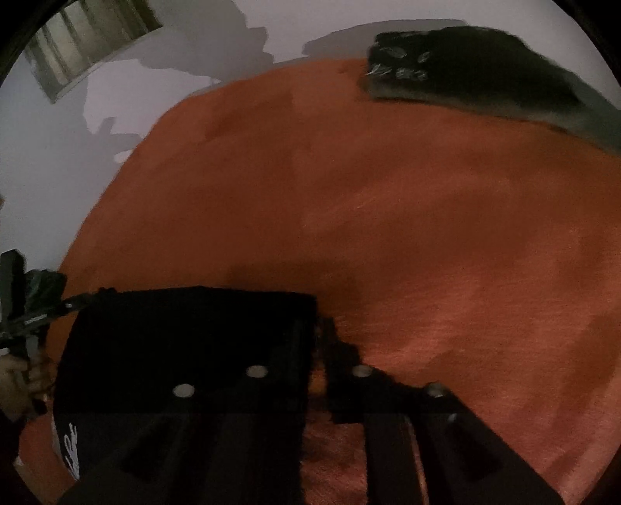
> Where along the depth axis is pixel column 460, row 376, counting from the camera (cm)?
Around 9.9 cm.
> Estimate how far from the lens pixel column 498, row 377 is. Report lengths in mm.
Around 89 mm.
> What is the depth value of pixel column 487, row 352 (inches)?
Around 3.9 in.
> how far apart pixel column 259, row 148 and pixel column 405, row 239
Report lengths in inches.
Around 8.5 in.
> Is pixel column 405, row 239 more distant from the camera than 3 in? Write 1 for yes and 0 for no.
1
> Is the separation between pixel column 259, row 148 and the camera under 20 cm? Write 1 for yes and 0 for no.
0
